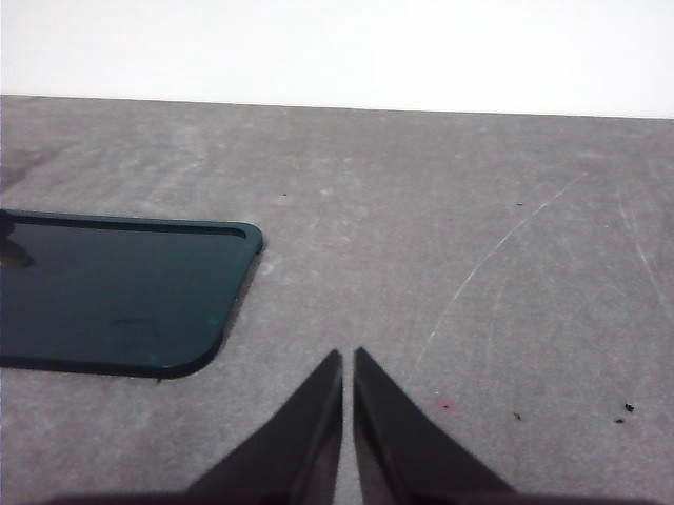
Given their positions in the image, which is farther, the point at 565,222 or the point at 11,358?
the point at 565,222

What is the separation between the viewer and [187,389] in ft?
0.86

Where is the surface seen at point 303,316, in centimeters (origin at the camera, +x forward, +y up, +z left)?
(31.3, -4.3, 2.7)

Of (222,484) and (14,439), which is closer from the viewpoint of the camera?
(222,484)

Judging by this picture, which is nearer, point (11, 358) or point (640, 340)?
point (11, 358)

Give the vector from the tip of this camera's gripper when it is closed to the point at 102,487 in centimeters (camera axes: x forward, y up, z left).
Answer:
(9.1, -7.7, 11.0)

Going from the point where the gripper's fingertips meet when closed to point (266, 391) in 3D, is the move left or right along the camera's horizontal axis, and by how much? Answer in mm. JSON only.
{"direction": "left", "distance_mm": 44}

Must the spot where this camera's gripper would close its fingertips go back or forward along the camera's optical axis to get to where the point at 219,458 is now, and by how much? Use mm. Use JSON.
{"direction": "forward", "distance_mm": 104}

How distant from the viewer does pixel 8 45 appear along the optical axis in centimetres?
67.8

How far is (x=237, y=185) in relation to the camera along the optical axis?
47.6 cm

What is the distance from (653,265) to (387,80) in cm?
42.8

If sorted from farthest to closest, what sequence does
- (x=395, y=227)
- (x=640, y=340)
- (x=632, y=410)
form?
1. (x=395, y=227)
2. (x=640, y=340)
3. (x=632, y=410)

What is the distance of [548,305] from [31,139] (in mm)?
594

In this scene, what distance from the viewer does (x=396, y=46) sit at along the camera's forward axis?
64.1 centimetres

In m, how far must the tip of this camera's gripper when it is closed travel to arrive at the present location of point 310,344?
0.17

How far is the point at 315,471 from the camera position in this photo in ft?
0.26

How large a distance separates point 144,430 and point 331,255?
0.603ft

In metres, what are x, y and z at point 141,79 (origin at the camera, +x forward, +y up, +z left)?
(0.690, 0.249, 0.294)

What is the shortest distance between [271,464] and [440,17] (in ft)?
2.15

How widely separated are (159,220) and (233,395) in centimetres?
20.3

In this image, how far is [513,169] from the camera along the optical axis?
0.52 meters

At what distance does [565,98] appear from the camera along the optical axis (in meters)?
0.66

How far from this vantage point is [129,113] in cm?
65.7

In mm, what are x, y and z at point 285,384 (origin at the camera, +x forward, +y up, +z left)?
(265, -75, 33)

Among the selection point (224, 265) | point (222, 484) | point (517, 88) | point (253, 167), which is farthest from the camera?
point (517, 88)

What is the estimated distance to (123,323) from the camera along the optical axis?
0.30 metres

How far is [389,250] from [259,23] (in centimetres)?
42.7
